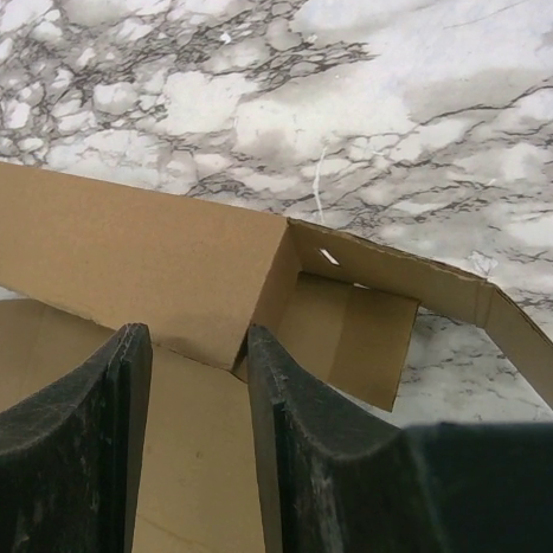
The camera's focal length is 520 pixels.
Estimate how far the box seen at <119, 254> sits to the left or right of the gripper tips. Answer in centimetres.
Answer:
left 2.7 cm
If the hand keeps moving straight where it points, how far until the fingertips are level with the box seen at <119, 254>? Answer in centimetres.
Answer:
about 3.4 cm
